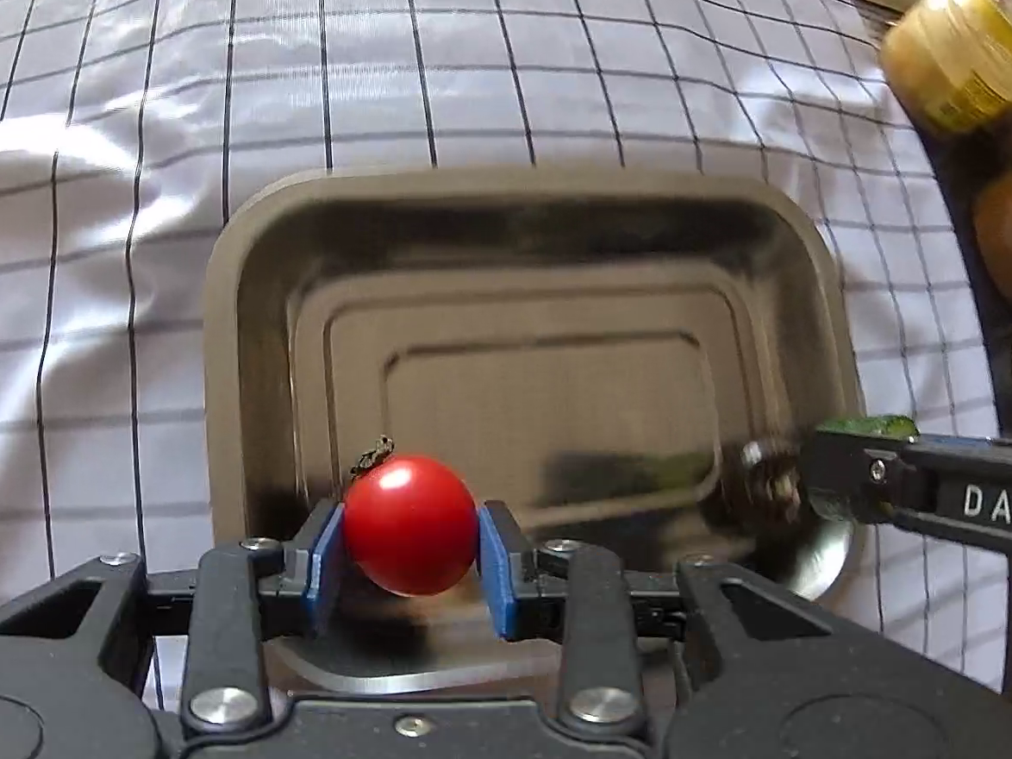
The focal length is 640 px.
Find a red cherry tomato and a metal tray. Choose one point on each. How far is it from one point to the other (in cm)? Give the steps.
Red cherry tomato: at (408, 513), depth ≈ 14.0 cm
Metal tray: at (580, 338), depth ≈ 25.5 cm
Offset across the image ≈ 8.1 cm
Depth offset = 25.5 - 14.0 = 11.5 cm
Distance = √(offset across the image² + depth offset²) = √(8.1² + 11.5²) = 14.1 cm
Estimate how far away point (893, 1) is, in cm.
31.9
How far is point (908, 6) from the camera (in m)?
0.32
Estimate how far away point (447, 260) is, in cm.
24.8
